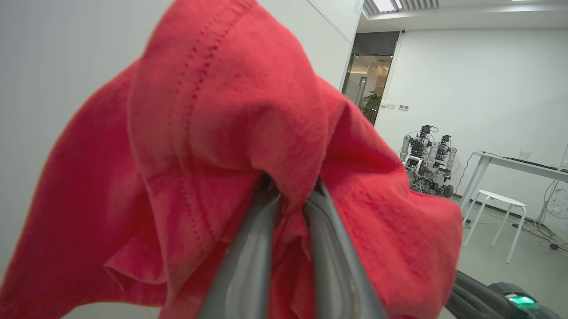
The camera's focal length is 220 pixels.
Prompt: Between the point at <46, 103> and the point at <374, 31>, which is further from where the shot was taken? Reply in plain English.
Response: The point at <374, 31> is further.

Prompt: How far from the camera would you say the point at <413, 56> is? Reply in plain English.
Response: I'd say 3.63 metres.

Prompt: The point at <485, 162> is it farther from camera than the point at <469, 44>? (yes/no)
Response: no

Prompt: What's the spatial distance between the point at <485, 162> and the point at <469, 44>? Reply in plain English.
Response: They're about 2.14 metres apart.

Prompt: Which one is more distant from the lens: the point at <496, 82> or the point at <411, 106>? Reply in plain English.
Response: Probably the point at <411, 106>.

